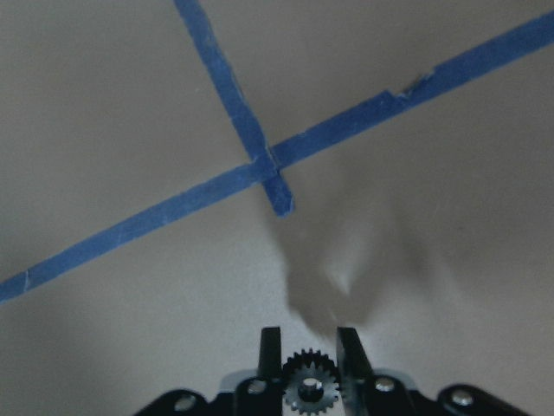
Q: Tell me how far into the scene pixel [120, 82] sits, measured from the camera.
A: about 0.169 m
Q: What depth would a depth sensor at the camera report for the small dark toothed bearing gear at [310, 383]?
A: about 0.152 m
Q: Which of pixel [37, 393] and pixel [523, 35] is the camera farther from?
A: pixel [37, 393]
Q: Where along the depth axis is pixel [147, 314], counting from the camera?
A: about 0.191 m
